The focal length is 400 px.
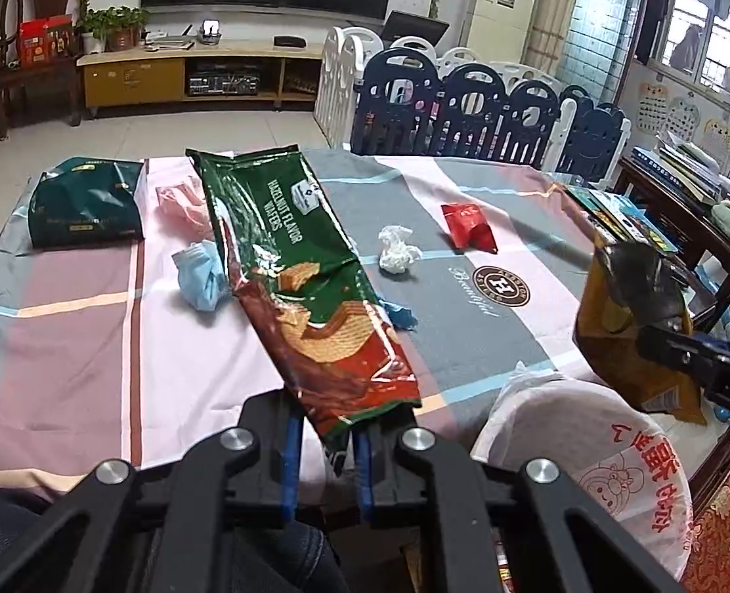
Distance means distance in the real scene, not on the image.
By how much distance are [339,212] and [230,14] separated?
92.43 inches

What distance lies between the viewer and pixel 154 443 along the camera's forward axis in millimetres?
265

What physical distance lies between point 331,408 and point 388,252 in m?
0.401

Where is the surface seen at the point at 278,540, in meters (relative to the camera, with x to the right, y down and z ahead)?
(-0.053, 0.167, 0.232)

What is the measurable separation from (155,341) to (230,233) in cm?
28.9

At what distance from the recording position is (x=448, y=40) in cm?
257.7

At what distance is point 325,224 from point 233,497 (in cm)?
7.5

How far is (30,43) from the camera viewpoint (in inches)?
50.79

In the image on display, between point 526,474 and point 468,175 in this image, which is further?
point 468,175

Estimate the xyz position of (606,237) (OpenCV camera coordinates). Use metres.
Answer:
(0.456, -0.100, 0.654)

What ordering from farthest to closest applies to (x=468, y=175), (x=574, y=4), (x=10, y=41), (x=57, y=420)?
(x=574, y=4)
(x=10, y=41)
(x=468, y=175)
(x=57, y=420)

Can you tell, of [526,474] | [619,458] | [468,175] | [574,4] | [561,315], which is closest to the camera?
[526,474]

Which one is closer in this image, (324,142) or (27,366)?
(27,366)

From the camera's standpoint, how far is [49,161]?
4.698ft

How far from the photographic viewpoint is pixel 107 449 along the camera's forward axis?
249 mm

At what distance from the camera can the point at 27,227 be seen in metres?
0.387

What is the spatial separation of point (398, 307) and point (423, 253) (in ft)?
0.498

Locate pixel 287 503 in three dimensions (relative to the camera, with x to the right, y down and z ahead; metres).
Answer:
(-0.013, 0.039, 0.067)

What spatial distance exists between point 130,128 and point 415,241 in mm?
1994

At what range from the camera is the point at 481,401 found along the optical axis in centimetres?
36.5

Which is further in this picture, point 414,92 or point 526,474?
point 414,92

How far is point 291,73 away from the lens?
213.9 cm

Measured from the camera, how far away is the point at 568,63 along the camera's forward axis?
8.105 ft
